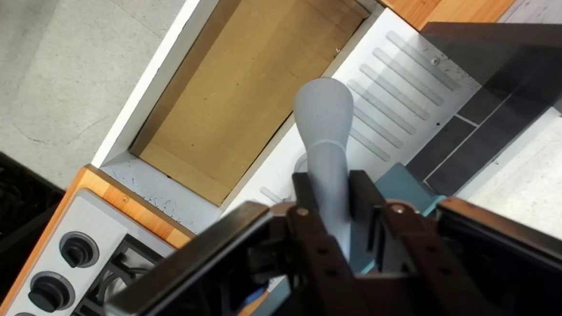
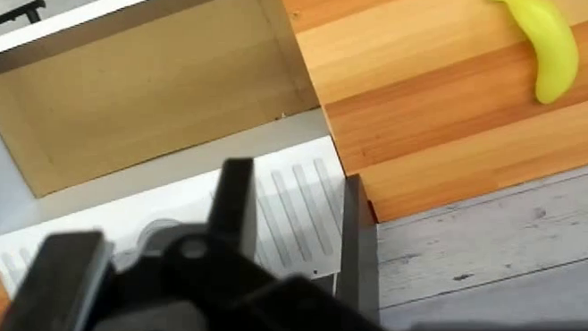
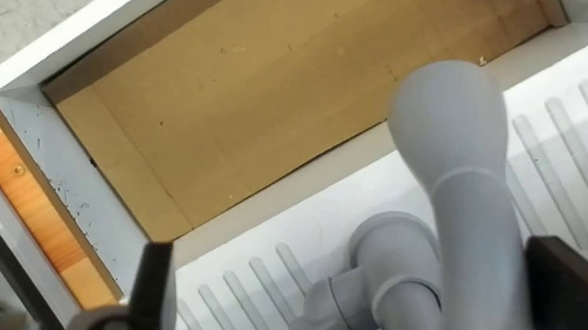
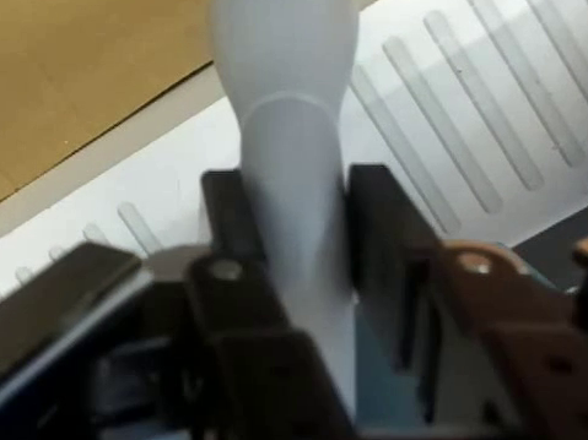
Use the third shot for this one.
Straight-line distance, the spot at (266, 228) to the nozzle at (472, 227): 22.0 centimetres.
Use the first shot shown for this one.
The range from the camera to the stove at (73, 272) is 42.4 centimetres.
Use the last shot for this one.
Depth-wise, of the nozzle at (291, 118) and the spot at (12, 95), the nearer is the nozzle at (291, 118).
